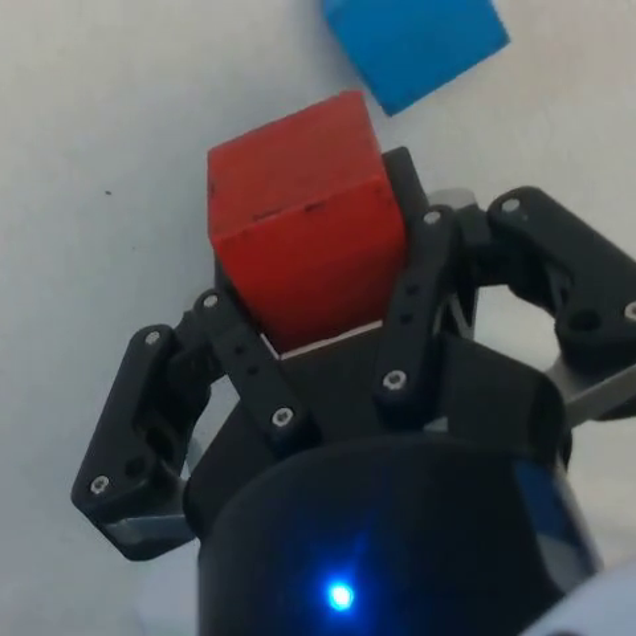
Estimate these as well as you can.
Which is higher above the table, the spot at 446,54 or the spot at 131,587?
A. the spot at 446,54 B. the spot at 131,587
A
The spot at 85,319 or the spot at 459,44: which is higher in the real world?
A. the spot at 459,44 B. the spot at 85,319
A
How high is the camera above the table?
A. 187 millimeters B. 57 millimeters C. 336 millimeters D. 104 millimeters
C
